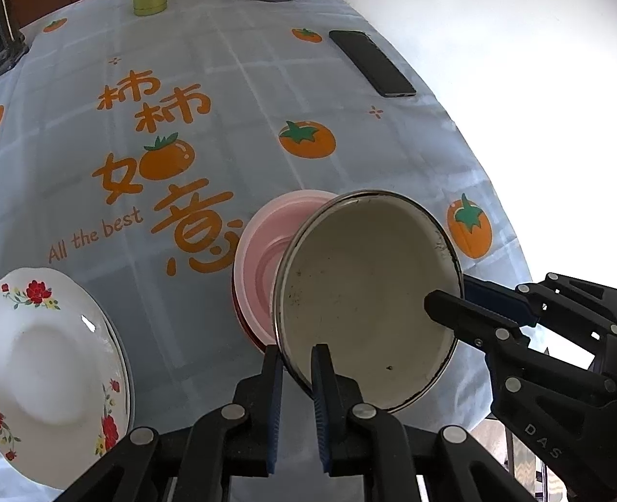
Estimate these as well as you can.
Measured from the camera, point (79, 198) is 0.221 meters away.
In this image, the depth of point (285, 24) is roughly 0.382 meters.
From the viewpoint of this photo, point (135, 223) is 0.231 meters away.
